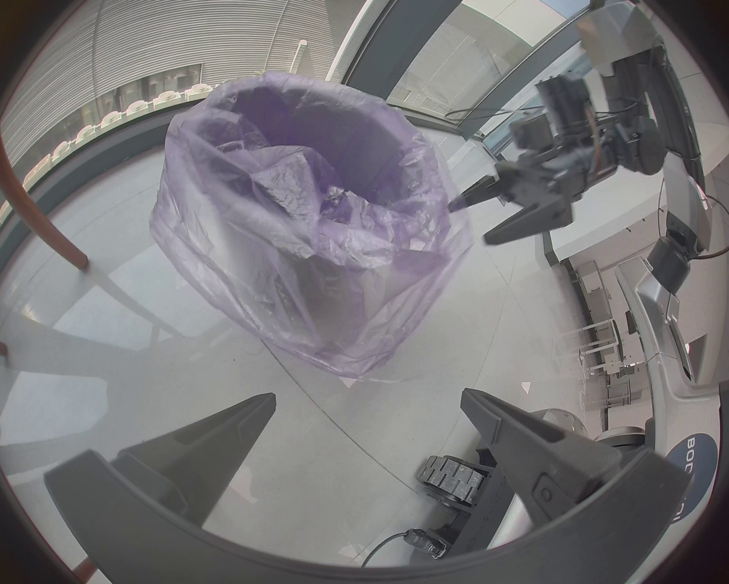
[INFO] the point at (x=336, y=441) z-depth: 27 cm
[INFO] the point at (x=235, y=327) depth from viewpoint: 26 cm
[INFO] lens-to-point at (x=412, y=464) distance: 30 cm
